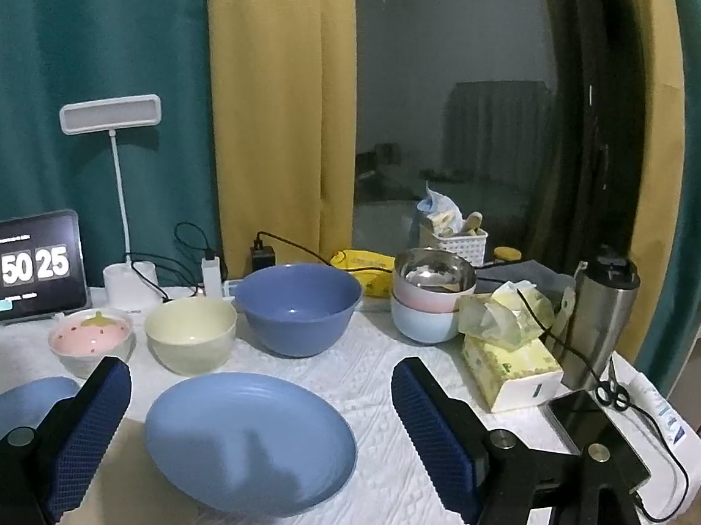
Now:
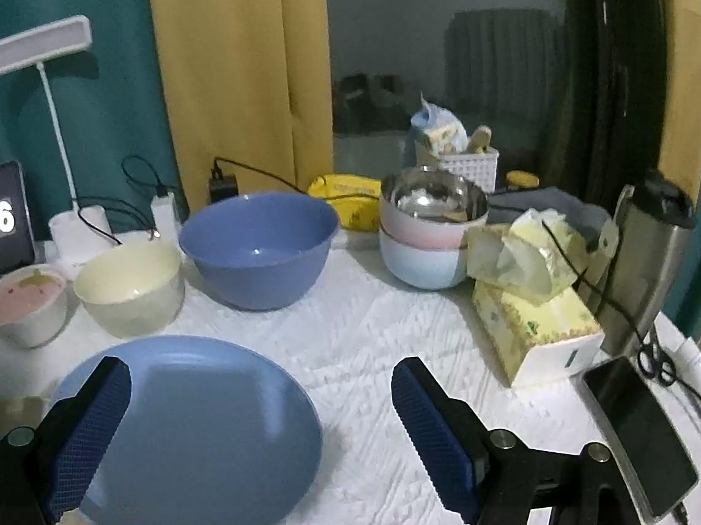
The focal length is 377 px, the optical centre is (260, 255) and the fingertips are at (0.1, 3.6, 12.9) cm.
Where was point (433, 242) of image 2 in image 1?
[433, 307]
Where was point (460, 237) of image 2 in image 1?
[453, 303]
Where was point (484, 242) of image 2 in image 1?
[472, 307]
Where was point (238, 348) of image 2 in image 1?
[283, 382]
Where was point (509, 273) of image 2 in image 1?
[490, 329]
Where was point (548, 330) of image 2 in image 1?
[518, 369]
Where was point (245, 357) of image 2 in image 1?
[293, 388]
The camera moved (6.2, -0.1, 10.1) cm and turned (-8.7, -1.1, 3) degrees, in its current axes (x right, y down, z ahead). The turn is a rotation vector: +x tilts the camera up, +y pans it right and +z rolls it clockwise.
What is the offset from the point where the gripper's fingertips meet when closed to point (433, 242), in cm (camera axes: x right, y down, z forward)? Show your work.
Match in image 1: (433, 307)
Lens distortion: too large to triangulate
Estimated depth ~ 32.1 cm
Right of the camera ~ 16.0 cm
Down from the camera ~ -1.2 cm
From the fingertips = (right, down, depth) - fingertips = (16.0, -1.2, 32.1) - (0.1, 3.6, 12.9) = (15.9, -4.8, 19.2) cm
Would the fingertips close on that exact spot? no
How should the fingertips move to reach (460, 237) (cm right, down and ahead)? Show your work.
Match in image 1: (453, 303)
Lens distortion: too large to triangulate
Estimated depth ~ 31.2 cm
Right of the camera ~ 18.4 cm
Down from the camera ~ -1.7 cm
From the fingertips = (right, down, depth) - fingertips = (18.4, -1.7, 31.2) - (0.1, 3.6, 12.9) = (18.3, -5.3, 18.3) cm
Would the fingertips close on that exact spot? no
